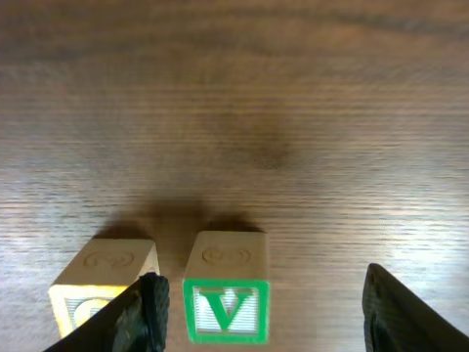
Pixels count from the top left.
Question: lateral offset of the green-faced block at x=227, y=283 from the gripper fingers? Answer in a sentence.
Answer: The lateral move that lines the hand up with the green-faced block at x=227, y=283 is 0.9 centimeters left.

Question: If the hand keeps moving straight where it points, how far until the fingertips are level with the green-faced block at x=227, y=283? Answer in a sentence.
Answer: In the pointing direction, the distance still to close between the jaws and the green-faced block at x=227, y=283 is 1.2 centimeters.

